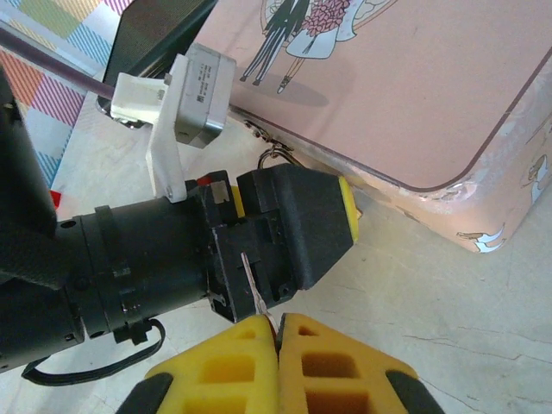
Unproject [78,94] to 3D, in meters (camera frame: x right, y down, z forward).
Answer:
(-0.469, -0.277, 0.817)

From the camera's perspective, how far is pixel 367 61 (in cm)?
14.4

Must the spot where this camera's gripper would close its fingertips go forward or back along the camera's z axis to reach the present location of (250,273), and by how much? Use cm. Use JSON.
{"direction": "forward", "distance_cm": 4.7}

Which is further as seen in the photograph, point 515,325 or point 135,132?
point 135,132

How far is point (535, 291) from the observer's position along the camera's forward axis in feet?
0.501

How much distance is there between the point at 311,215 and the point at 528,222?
10.6cm

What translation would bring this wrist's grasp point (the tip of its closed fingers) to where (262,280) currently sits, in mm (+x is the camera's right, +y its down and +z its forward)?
(-6, -4, 53)

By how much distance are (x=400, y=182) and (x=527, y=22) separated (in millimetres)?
63

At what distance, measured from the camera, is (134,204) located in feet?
0.527

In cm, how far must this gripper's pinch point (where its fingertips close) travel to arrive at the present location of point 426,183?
6.8

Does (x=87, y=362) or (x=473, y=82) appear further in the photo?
(x=87, y=362)

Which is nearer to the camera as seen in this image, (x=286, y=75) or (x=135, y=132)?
(x=286, y=75)

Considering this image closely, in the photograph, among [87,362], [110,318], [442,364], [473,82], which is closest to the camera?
[473,82]

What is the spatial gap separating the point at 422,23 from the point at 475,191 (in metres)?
0.073

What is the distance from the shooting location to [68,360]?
0.404 m

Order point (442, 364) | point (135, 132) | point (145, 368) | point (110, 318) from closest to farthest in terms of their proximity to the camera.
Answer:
point (110, 318) < point (442, 364) < point (145, 368) < point (135, 132)

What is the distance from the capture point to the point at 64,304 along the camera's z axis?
128 millimetres

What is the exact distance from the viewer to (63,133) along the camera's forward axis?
785 mm

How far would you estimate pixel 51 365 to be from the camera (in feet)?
1.405

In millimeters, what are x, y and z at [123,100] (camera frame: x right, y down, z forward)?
(-80, -58, 182)

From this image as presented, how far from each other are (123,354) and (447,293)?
0.306 m

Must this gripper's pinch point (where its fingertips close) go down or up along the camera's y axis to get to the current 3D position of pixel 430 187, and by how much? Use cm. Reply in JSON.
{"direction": "up", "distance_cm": 4.2}

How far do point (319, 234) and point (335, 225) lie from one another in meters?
0.011

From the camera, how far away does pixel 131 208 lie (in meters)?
0.156

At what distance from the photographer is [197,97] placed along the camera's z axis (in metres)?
0.167

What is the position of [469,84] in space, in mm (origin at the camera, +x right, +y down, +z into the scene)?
(66, -42, 113)

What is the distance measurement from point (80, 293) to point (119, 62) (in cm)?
38.9
